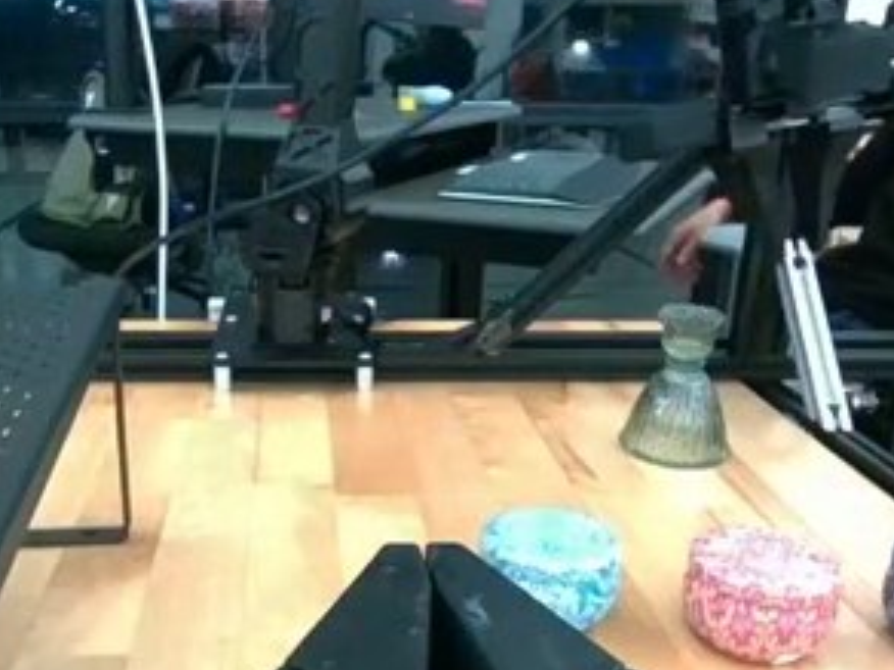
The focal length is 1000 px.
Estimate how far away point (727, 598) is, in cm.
41.7
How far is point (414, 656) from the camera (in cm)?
7.6
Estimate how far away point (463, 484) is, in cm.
59.1
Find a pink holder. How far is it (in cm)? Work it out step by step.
Location: (760, 582)
Endpoints: (748, 658), (773, 535)
Span in pixels = sqrt((773 - 748)^2 + (658 - 535)^2) = 126 px
Physical span ≈ 5.6 cm
Distance = focal length * physical span / span in pixels = 1000 * 5.6 / 126 = 44.4 cm
